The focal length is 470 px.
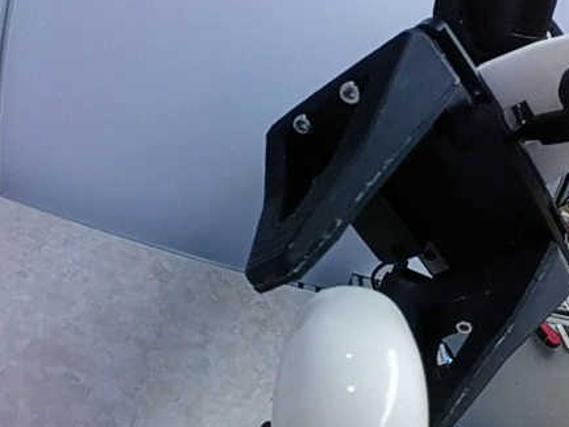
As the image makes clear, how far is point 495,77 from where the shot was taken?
14.2cm

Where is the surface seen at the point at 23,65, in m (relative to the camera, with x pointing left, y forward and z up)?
(0.484, 0.733, 0.265)

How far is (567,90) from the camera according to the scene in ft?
0.35

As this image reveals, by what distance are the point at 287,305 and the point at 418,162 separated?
552mm

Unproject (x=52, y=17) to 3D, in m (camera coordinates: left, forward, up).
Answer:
(0.414, 0.697, 0.335)

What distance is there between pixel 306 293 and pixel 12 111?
636 millimetres

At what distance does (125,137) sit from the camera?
2.495 feet

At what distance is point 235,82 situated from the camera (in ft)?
2.32

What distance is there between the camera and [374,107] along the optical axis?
0.359 feet

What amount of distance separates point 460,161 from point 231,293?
56.7cm

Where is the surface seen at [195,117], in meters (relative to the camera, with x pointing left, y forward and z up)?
(0.145, 0.735, 0.153)

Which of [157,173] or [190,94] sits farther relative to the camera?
[157,173]

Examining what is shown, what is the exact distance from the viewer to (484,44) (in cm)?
18.3

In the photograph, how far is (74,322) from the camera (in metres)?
0.52

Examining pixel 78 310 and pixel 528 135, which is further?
pixel 78 310

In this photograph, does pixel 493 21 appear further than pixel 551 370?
No

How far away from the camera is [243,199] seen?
30.62 inches

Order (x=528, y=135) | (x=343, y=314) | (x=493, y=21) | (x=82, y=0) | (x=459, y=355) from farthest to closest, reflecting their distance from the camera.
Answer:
(x=82, y=0)
(x=493, y=21)
(x=528, y=135)
(x=459, y=355)
(x=343, y=314)

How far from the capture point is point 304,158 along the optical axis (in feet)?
0.47

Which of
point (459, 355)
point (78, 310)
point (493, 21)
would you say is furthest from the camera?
point (78, 310)

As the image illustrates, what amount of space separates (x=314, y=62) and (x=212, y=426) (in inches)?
20.54

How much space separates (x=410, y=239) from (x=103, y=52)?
2.316ft

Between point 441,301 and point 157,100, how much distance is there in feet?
2.21
